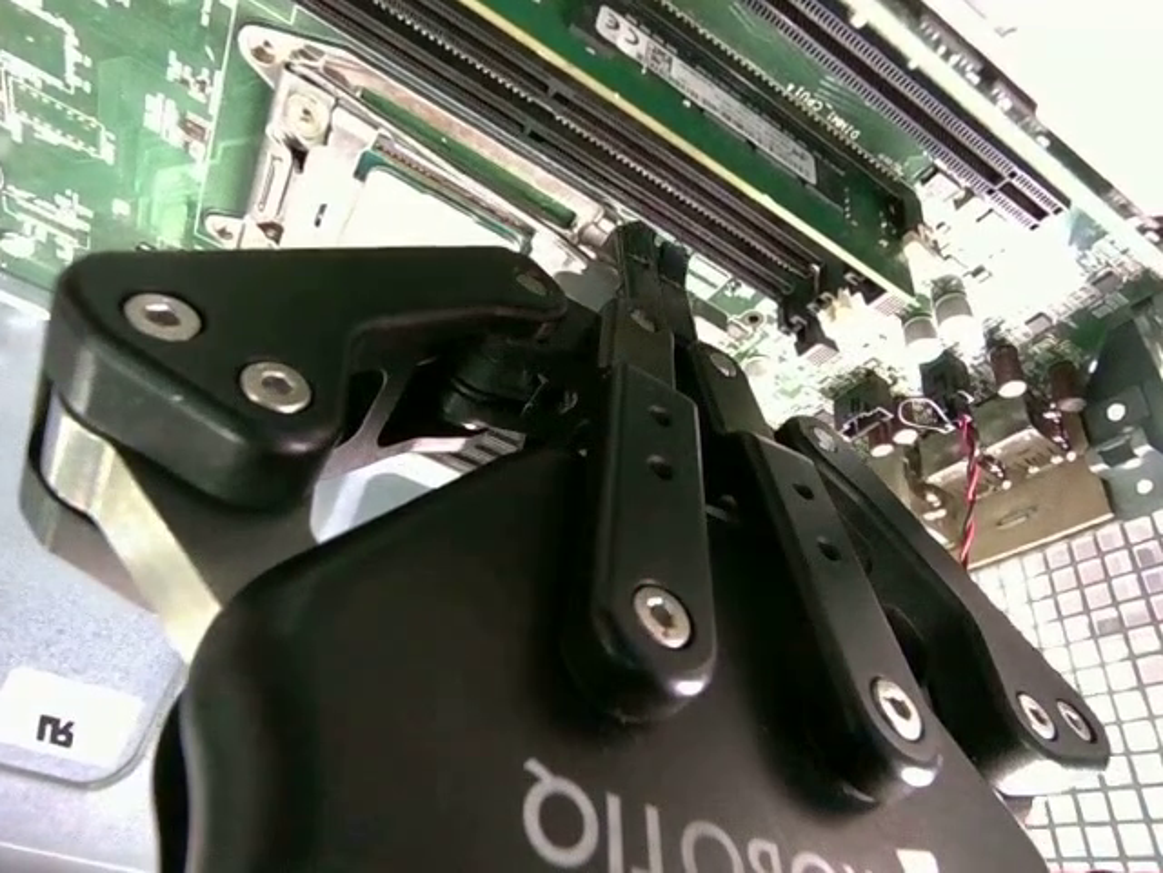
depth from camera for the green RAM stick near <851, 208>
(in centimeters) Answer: 13.4
